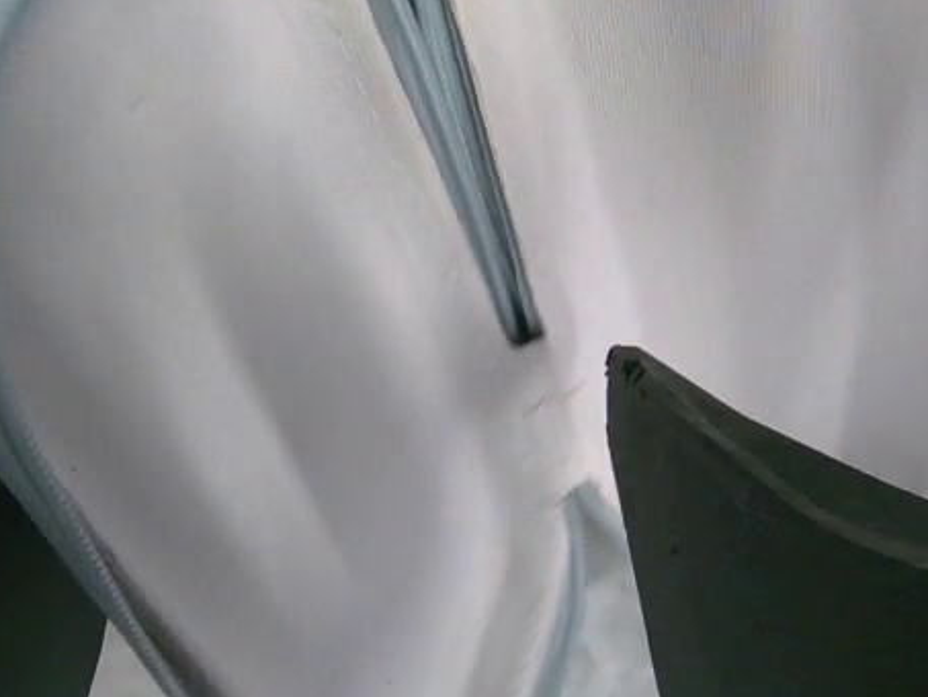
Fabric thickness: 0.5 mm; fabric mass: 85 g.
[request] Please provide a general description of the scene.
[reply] A pale, softly creased fabric item with blue-grey edging and a narrow blue-grey strip fills most of the view. Dark, pointed gripper fingers intrude at the lower right and the lower left edge.
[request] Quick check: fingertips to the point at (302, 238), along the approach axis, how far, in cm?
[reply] Approx. 1.3 centimeters.
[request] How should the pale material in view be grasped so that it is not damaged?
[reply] Gently, without pulling or snagging.
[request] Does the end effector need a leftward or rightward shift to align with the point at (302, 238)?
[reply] Confirmed: left.
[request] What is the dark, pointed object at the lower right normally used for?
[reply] It is normally used for gripping and holding objects.
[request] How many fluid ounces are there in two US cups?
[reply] There are 16 US fluid ounces in two US cups.
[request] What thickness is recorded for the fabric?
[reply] The recorded thickness of the fabric is 0.5 mm.
